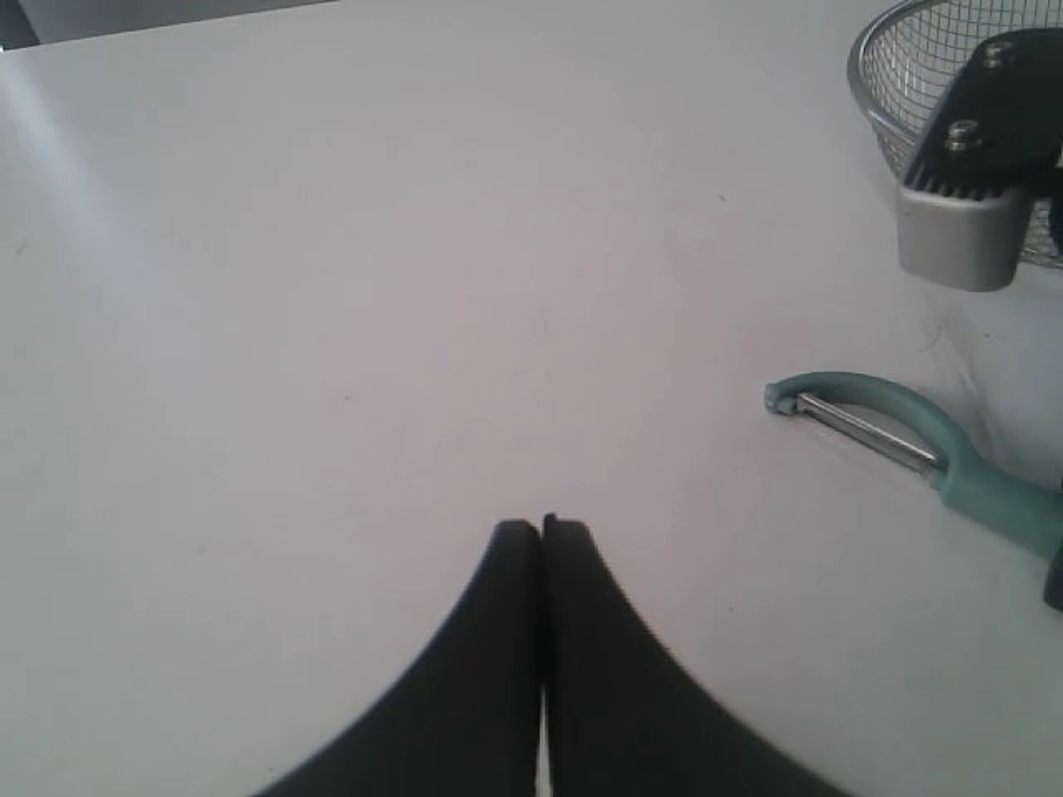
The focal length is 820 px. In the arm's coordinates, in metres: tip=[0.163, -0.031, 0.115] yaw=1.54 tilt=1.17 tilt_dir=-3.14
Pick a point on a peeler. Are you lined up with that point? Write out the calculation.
Peeler: at (997, 495)
Where the gripper would land, going straight down: below the image
Error right in the image ≈ 0.132 m
Error up in the image ≈ 0.087 m
Image right, in the arm's axes = (cos(yaw), sin(yaw)) = (cos(1.54), sin(1.54)) = (0.031, 1.000)
Image up, in the arm's axes = (-sin(yaw), cos(yaw)) = (-1.000, 0.031)
Move = error right * image right + error up * image up = 0.132 * (0.031, 1.000) + 0.087 * (-1.000, 0.031) = (-0.083, 0.135) m
New position = tip + move = (0.163, -0.031) + (-0.083, 0.135) = (0.080, 0.104) m
Distance to move = sqrt((-0.083)^2 + 0.135^2) = 0.158 m
Lined up (within 0.02 m)? 0.158 >= 0.02, so no
